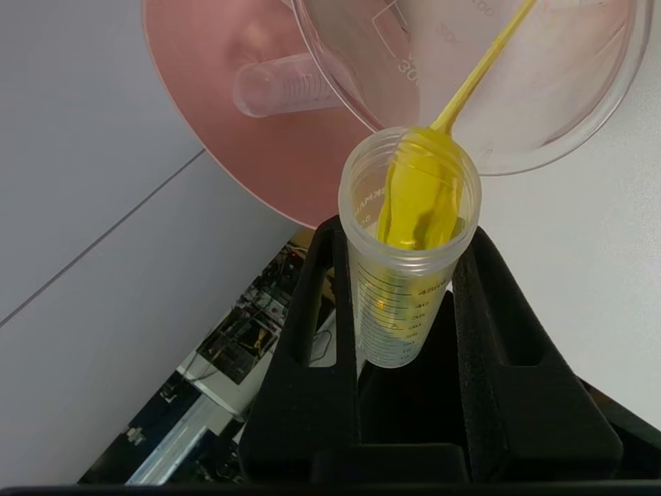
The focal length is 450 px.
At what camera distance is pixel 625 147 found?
0.637 feet

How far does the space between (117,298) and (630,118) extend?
0.444 metres

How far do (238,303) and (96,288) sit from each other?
232.0 centimetres

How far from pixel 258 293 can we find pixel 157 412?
96.9cm

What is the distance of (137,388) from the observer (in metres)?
0.607

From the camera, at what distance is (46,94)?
27.5cm

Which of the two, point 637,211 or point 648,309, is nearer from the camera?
point 637,211

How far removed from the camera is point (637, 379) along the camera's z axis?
1.026 ft

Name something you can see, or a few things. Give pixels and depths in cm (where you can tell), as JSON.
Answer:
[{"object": "pink bowl", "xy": [215, 110], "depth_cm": 27.4}, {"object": "beaker", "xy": [588, 110]}, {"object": "clear empty tube", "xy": [278, 87]}]

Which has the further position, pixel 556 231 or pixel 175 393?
pixel 175 393

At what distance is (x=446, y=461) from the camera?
63 millimetres

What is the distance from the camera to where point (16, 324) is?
1.175 feet

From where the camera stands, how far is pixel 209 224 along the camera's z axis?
20.65 inches

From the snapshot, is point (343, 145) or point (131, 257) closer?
point (343, 145)

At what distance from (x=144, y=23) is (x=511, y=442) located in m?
0.239

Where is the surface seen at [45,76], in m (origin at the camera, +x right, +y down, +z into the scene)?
(-0.165, -0.100, 0.268)

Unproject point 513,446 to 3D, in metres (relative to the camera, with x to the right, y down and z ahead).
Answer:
(0.027, 0.029, 0.064)

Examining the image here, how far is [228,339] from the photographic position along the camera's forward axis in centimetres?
264.7
